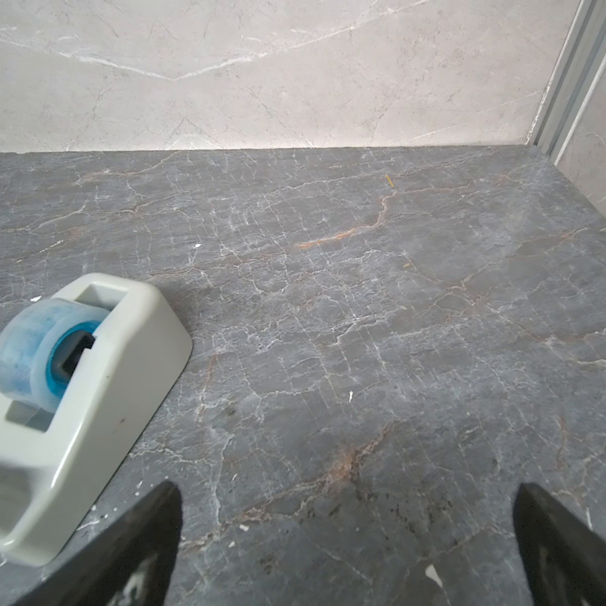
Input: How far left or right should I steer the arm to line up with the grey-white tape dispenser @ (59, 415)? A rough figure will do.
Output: The TCP must translate sideways to align with the grey-white tape dispenser @ (59, 415), by 12 centimetres left.
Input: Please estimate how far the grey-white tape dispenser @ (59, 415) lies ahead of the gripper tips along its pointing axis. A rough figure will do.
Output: In the pointing direction, the distance still to close between the jaws and the grey-white tape dispenser @ (59, 415) is 5 centimetres.
